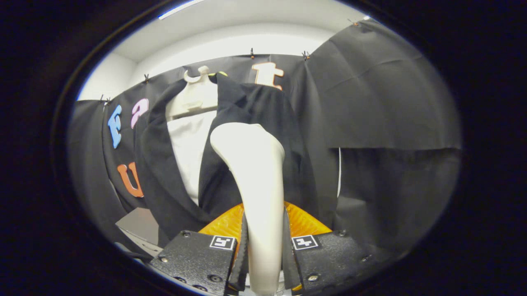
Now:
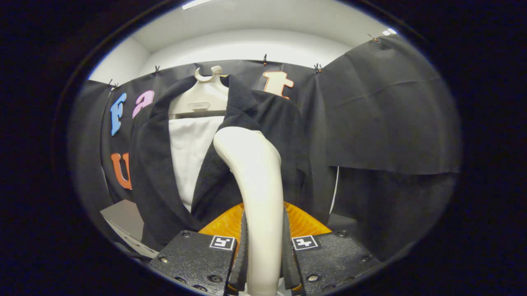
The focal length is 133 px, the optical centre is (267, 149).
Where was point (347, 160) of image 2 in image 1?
[346, 141]
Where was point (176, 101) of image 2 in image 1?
[171, 104]
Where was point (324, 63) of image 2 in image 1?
[311, 50]
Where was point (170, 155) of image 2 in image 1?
[173, 153]
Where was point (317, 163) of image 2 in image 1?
[318, 147]
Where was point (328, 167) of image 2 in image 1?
[328, 150]
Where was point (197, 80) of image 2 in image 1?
[187, 82]
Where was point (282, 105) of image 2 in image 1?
[270, 94]
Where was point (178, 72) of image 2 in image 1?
[169, 77]
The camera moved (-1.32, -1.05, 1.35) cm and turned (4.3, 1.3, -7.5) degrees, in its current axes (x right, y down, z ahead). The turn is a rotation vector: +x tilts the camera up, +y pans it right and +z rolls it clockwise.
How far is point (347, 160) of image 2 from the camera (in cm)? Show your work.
Match in image 1: (346, 141)
Lens distortion: too large to triangulate
Estimated depth ≈ 54.7 cm
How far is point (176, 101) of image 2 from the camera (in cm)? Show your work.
Match in image 1: (171, 104)
Lens distortion: too large to triangulate
Estimated depth ≈ 20.9 cm
